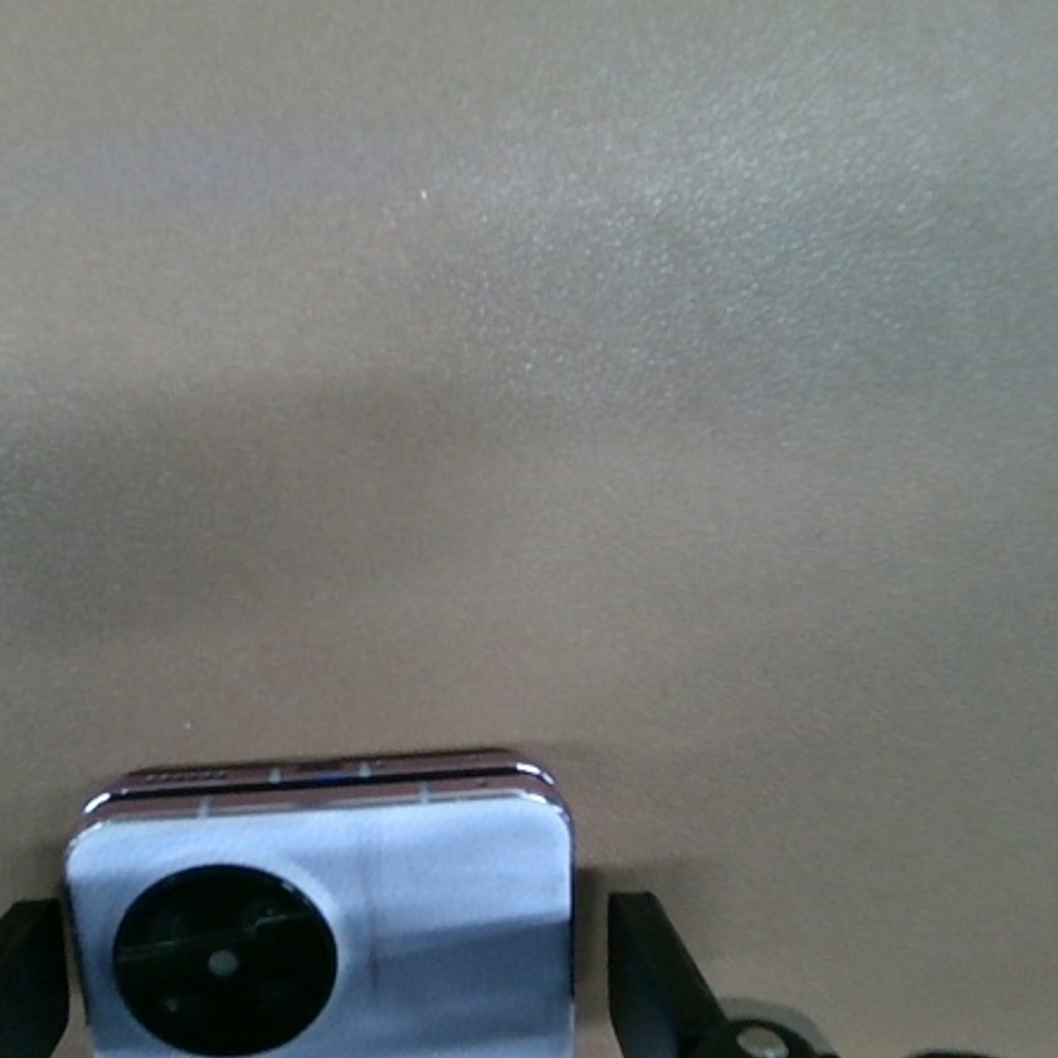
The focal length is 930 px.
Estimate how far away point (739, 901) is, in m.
0.147
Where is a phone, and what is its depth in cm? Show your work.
Position in the image: (327, 947)
Edges: (77, 947), (570, 947)
Size in the image = 570 - 77 = 493 px
Real size ≈ 7.0 cm
Depth = focal length × real size / size in the image = 930 × 7.0 / 493 = 13.2 cm
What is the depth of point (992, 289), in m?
0.128
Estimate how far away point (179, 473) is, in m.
0.129
